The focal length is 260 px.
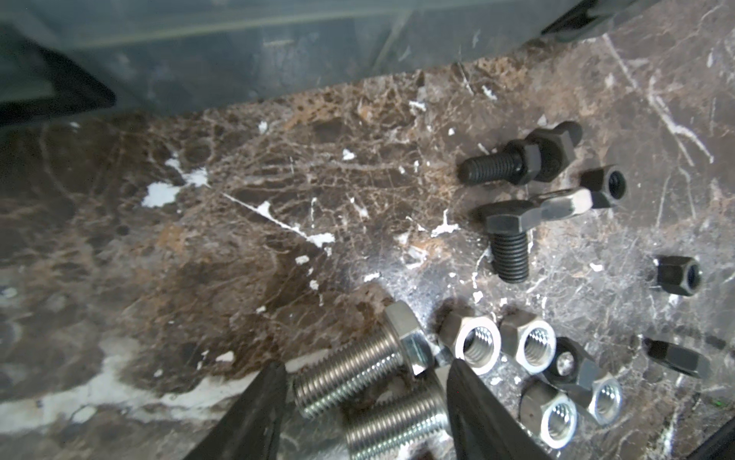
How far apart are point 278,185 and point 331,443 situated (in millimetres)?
100

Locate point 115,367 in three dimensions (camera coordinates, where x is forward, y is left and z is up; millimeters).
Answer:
(84, 81, -42)

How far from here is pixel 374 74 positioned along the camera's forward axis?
105 mm

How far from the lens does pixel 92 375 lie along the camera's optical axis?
0.082 meters

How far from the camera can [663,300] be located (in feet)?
0.561

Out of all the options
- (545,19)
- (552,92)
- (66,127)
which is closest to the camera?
(66,127)

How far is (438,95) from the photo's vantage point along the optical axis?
0.392ft

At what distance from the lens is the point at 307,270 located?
0.102 meters

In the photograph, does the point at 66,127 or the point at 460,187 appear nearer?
the point at 66,127

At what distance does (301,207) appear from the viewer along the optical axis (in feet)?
0.332

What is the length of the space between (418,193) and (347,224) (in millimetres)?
36

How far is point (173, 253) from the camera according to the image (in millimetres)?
88

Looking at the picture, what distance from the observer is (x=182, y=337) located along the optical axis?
8.9 centimetres

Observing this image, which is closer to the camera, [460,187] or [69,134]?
[69,134]

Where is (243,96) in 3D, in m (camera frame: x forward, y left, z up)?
(0.090, 0.042, 0.043)

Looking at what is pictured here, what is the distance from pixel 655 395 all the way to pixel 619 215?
0.116m

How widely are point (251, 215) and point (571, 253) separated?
0.168 m

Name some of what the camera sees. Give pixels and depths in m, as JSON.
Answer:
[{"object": "marble table", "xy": [238, 199], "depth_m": 0.094}]
